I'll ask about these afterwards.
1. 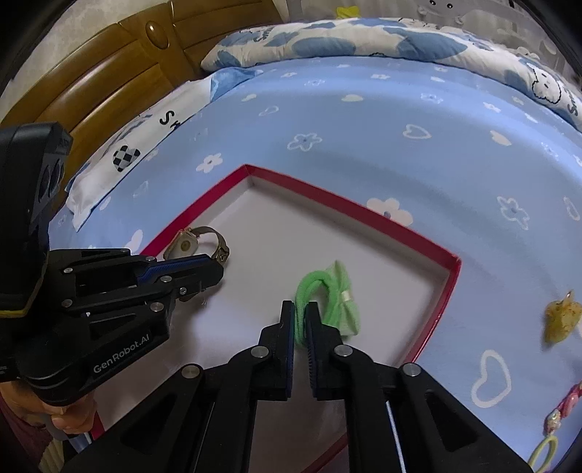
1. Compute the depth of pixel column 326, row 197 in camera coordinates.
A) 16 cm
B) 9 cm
A
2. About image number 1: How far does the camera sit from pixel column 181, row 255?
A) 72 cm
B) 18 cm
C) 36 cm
B
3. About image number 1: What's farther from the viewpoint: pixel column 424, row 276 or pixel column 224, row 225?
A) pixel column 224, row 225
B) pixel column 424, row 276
A
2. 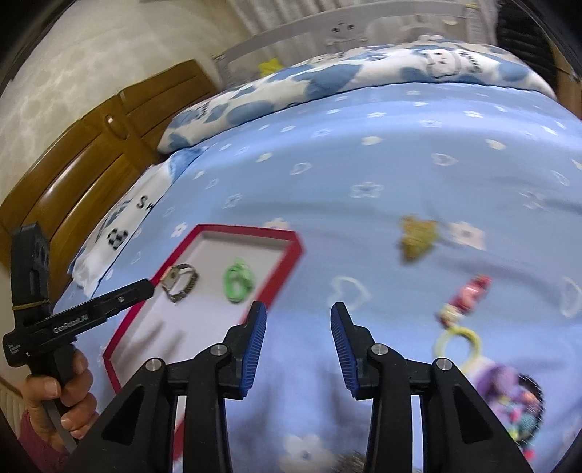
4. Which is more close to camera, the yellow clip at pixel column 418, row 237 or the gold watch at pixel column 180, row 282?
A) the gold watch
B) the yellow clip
B
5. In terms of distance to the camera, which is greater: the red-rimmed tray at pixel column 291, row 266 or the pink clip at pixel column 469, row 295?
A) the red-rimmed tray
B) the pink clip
A
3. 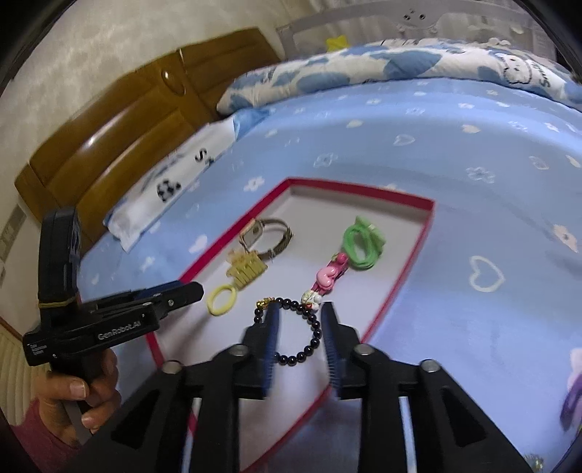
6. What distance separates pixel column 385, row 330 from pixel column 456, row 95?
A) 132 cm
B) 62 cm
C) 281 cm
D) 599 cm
B
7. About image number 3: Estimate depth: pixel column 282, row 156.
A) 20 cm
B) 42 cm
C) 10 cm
B
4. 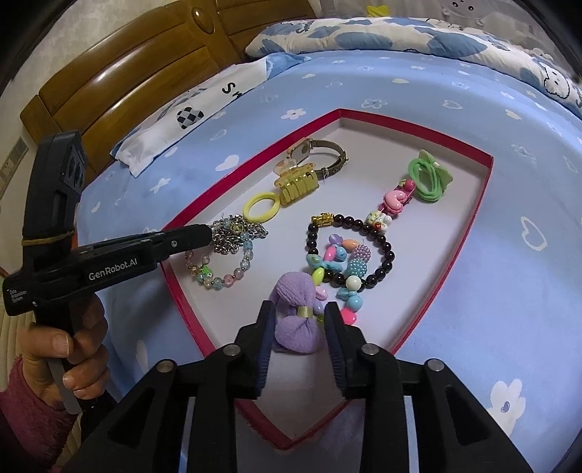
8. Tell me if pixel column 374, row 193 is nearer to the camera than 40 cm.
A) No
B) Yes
B
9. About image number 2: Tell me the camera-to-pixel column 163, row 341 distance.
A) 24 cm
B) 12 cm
A
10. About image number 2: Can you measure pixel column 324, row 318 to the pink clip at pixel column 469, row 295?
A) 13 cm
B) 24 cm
A
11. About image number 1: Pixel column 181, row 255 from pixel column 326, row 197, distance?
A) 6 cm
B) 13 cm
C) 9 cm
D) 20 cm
B
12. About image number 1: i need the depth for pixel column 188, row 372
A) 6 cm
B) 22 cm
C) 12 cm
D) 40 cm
A
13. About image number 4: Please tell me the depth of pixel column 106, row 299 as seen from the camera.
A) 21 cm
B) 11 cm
A
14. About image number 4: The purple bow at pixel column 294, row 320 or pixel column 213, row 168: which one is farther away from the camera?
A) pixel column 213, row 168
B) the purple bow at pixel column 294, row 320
A
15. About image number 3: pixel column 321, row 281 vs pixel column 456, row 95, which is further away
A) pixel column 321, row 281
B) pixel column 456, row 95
B
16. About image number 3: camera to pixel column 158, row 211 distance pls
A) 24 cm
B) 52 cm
B
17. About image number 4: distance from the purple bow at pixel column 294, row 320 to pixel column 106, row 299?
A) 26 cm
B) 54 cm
A
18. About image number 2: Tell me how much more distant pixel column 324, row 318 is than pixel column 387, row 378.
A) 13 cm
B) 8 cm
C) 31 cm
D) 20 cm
A
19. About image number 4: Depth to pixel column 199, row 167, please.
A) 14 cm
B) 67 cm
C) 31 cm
C
